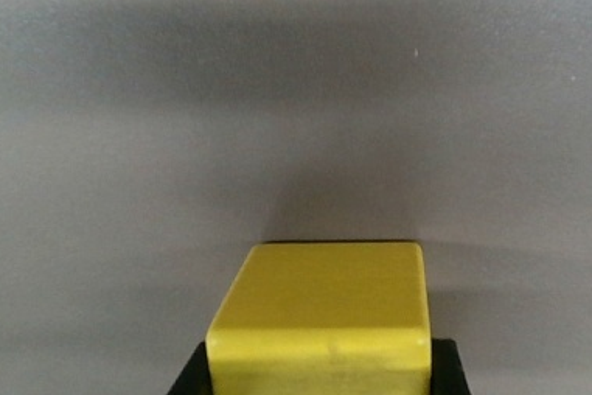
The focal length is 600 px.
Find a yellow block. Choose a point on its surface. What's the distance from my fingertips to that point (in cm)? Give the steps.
Where the fingertips would meet: pixel (326, 369), depth: about 16.4 cm
Yellow block: pixel (319, 374), depth: about 12.6 cm
Ahead = object depth - fingertip depth = 12.6 - 16.4 = -3.8 cm
Right of the fingertips: about 0.1 cm
Down from the fingertips: about -1.3 cm
Total distance = sqrt(ahead^2 + right^2 + down^2) = sqrt((-3.8)^2 + 0.1^2 + (-1.3)^2) = 4.0 cm
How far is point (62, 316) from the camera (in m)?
0.19
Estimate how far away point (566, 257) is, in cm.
17.1
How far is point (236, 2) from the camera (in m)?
0.16
